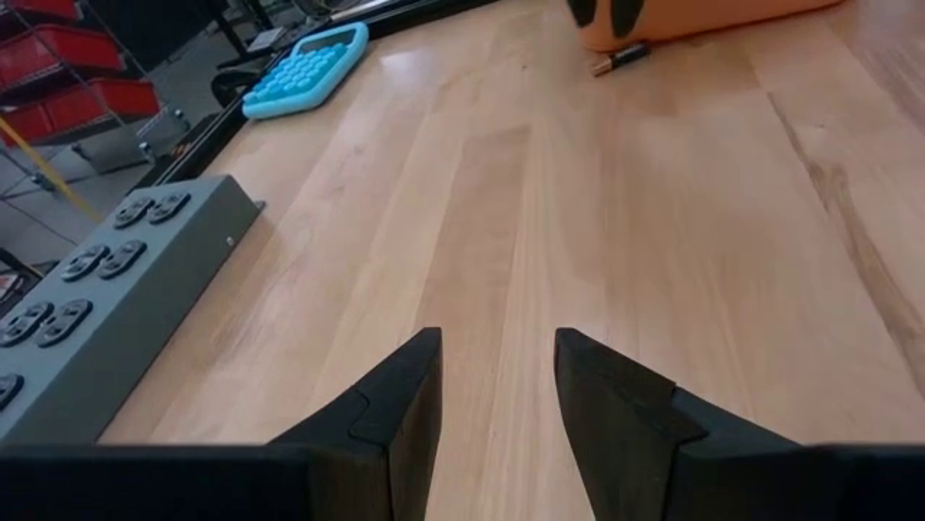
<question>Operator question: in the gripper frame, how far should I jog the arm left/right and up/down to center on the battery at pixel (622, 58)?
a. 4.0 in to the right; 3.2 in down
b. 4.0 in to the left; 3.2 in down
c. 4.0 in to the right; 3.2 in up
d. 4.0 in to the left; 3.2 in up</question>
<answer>c</answer>
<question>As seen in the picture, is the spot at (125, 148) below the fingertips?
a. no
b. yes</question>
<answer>a</answer>
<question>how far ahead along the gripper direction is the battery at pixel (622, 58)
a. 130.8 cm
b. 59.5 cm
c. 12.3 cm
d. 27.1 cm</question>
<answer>d</answer>
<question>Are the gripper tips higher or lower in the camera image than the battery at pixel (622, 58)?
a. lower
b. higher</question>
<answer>a</answer>
